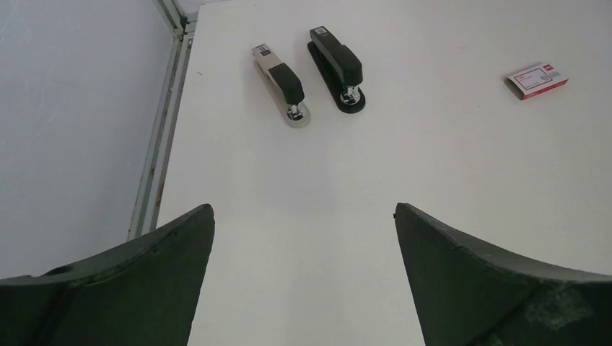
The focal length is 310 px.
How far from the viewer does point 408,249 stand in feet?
0.427

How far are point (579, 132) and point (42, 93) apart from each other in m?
0.635

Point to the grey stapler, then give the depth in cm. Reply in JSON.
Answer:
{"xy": [281, 85], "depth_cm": 40.5}

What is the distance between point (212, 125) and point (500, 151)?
0.401 meters

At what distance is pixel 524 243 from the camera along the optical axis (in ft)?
1.147

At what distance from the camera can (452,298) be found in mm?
92

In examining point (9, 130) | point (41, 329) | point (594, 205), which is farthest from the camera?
point (594, 205)

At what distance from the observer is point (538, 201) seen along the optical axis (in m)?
0.368

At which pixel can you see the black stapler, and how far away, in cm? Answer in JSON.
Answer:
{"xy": [337, 68], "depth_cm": 41.7}

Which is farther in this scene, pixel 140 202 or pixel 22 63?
pixel 140 202

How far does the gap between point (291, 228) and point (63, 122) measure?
0.937 feet

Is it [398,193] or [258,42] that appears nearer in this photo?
[398,193]

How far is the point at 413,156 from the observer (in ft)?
1.347

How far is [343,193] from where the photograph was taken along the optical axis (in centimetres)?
39.8

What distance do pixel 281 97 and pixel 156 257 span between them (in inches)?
15.90

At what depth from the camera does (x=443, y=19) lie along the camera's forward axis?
512 mm

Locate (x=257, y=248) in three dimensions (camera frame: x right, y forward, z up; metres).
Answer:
(-0.062, 0.378, -0.088)

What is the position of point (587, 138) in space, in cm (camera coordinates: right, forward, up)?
(36.0, 39.7, 4.9)

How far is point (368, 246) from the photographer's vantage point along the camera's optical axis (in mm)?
366
